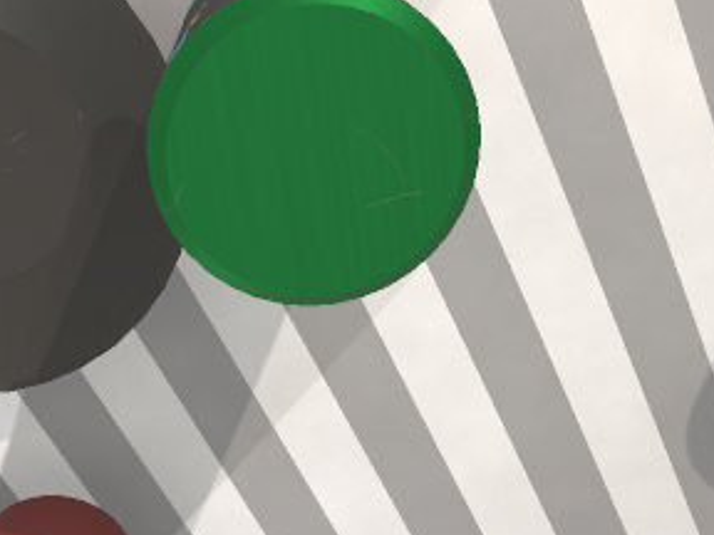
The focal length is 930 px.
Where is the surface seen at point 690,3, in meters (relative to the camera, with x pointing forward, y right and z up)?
(0.304, 0.102, 0.081)

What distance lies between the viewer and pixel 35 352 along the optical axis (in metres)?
0.301

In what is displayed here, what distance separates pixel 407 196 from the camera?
186 mm

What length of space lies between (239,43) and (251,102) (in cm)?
1.1

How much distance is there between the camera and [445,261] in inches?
12.85

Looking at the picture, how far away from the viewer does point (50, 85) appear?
0.284 m

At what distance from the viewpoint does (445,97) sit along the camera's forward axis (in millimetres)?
180

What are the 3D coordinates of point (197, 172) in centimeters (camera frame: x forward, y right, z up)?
(17.9, -3.1, 1.9)

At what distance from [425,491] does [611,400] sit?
0.077 metres

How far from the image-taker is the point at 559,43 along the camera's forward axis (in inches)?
11.93

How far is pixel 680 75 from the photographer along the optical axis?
1.023 ft

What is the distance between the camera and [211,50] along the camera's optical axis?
0.561 ft
